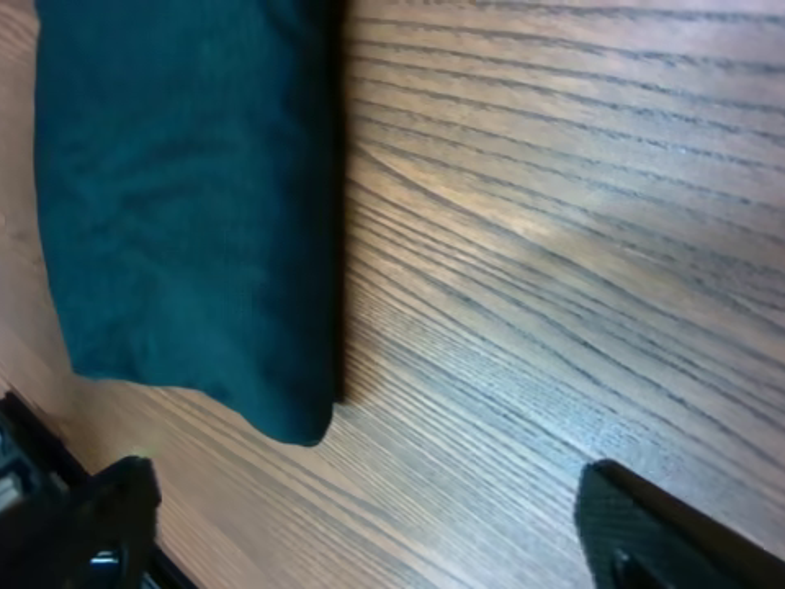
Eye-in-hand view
the depth at the fabric at (187, 149)? Roughly is fine.
=> 227 millimeters
Left or right: which way must the jaws travel to line up with the fabric at (187, 149)?
=> Left
